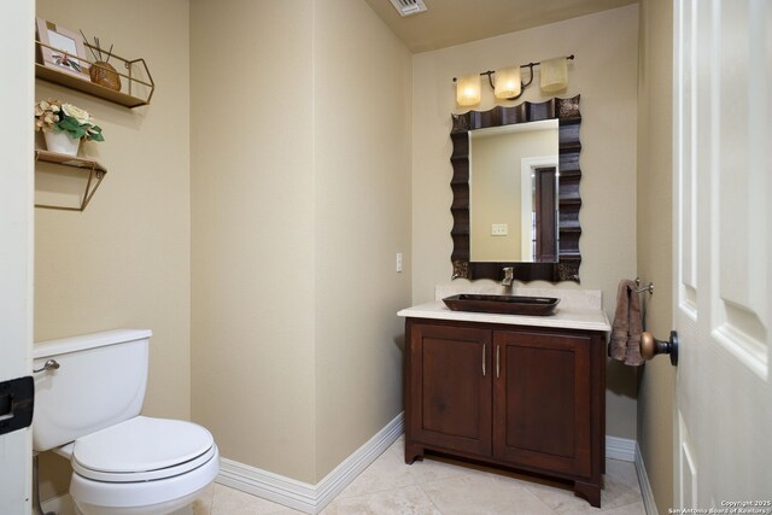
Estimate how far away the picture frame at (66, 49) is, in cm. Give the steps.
Edges: (37, 18), (88, 80)
Actual span ≈ 32.2 cm
Span in the image = √((88 - 37)² + (80 - 18)²) = 80 px
Focal length ≈ 410 px
Distance = focal length · actual span / span in the image = 410 · 32.2 / 80 = 165.0 cm
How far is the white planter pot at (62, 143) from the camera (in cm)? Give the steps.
Edges: (44, 137), (80, 144)
Actual span ≈ 14.9 cm
Span in the image = √((80 - 44)² + (144 - 137)²) = 37 px
Distance = focal length · actual span / span in the image = 410 · 14.9 / 37 = 165.1 cm
